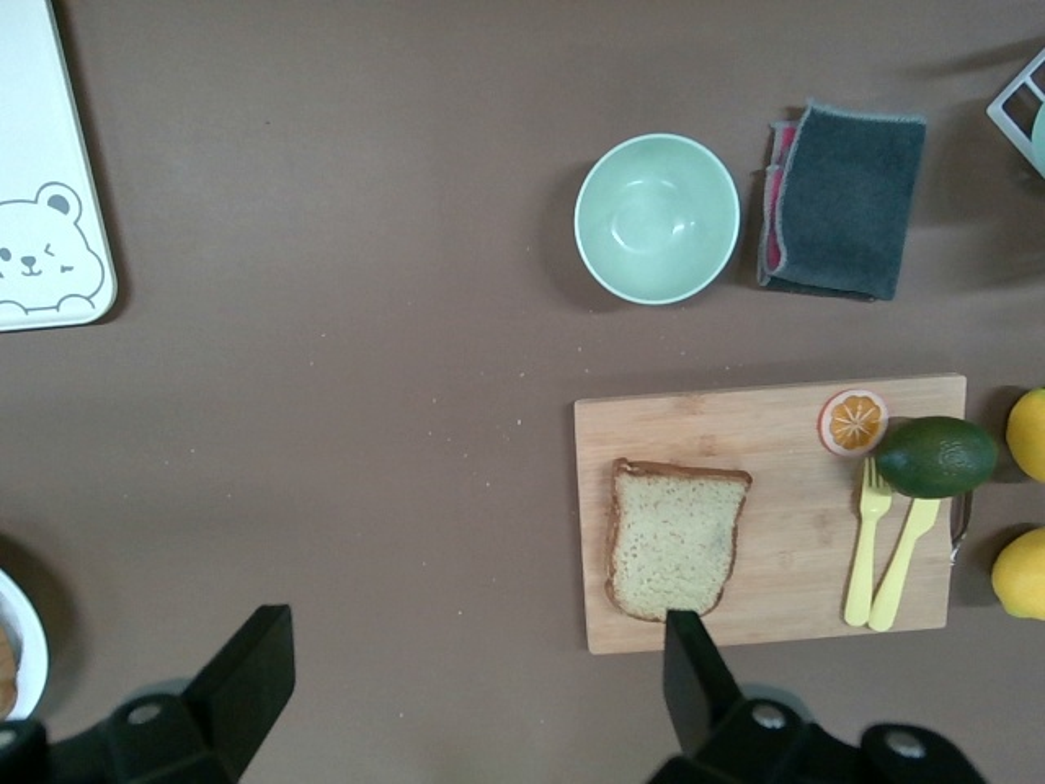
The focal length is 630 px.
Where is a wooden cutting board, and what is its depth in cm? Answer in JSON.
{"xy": [795, 531], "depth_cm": 55.6}
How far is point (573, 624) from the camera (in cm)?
58.8
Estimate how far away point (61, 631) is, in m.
0.588
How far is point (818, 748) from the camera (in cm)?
10.1
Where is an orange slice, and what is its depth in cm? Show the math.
Position in the image: (854, 417)
Opposite edges: (853, 389), (853, 456)
Apparent span = 456 - 389 = 67 px
Real span ~ 5.8 cm
Depth = focal length * real span / apparent span = 630 * 5.8 / 67 = 54.5 cm
